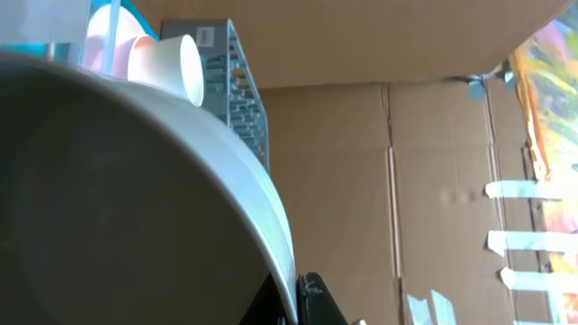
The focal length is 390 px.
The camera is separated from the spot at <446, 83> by 46 in.
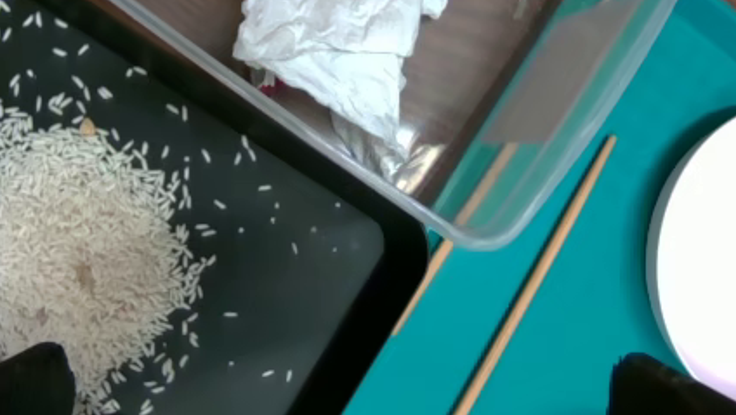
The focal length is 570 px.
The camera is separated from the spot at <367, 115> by 9 in.
